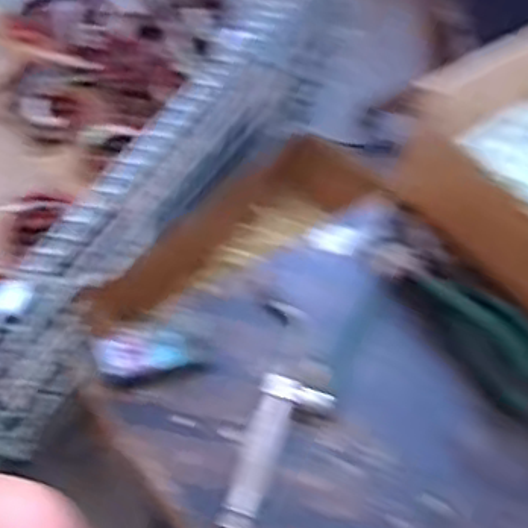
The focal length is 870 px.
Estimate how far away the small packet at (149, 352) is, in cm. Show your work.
Opposite edges: (95, 362), (189, 344)
Real span ≈ 6.1 cm
Apparent span = √((189 - 95)² + (362 - 344)²) = 96 px
Depth = focal length · real span / apparent span = 870 · 6.1 / 96 = 55.3 cm
